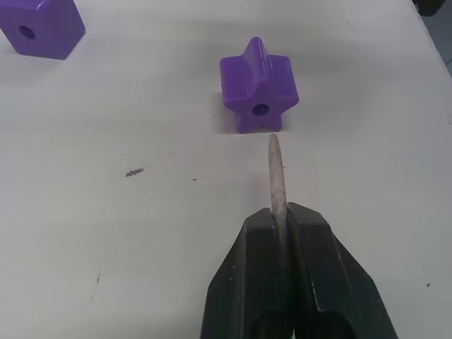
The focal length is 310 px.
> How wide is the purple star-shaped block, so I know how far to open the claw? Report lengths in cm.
3.2 centimetres.
